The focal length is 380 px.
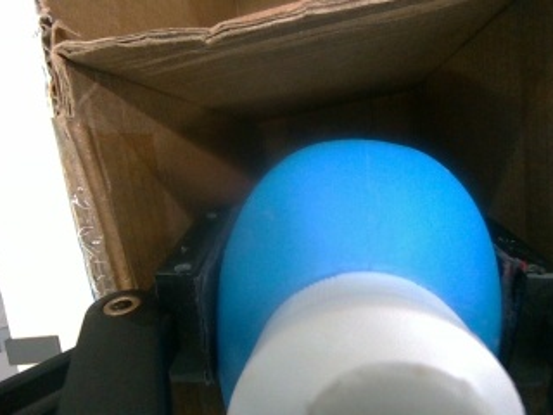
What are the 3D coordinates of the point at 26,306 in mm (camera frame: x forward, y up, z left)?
(299, -76, 190)

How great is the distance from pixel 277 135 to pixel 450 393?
0.623ft

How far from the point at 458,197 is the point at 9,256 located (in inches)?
12.82

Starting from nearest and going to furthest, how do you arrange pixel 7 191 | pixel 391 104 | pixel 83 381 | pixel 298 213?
pixel 83 381 < pixel 298 213 < pixel 391 104 < pixel 7 191

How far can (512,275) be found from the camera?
7.3cm

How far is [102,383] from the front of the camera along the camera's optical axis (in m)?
0.05

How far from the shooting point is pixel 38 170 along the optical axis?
282mm

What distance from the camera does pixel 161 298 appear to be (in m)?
0.07

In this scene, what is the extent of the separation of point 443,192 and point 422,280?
21 millimetres

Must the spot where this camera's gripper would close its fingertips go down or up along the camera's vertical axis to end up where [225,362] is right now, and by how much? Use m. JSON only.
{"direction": "down", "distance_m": 0.023}

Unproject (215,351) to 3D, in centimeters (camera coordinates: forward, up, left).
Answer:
(7.9, -3.0, 1.3)

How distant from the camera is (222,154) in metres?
0.16

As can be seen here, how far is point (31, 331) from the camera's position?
301 mm

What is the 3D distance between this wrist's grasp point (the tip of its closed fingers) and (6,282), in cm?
29.5

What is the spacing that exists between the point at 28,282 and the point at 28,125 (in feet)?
0.38

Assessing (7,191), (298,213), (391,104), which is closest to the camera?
(298,213)

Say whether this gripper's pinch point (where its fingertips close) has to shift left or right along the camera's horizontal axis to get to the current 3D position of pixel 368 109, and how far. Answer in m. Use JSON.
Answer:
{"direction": "right", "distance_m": 0.035}

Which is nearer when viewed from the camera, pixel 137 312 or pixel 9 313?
pixel 137 312

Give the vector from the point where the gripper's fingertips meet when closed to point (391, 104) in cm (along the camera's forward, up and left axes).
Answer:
(9.7, 6.6, -4.8)

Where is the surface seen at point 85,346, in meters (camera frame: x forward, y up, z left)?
(0.061, -0.022, 0.030)

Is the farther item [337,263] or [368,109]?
[368,109]

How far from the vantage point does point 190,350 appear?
0.07 meters

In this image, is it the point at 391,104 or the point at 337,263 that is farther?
the point at 391,104

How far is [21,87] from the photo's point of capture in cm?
27.6

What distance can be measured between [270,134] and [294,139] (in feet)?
0.05

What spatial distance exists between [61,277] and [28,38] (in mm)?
170

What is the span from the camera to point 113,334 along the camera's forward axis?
0.06 m
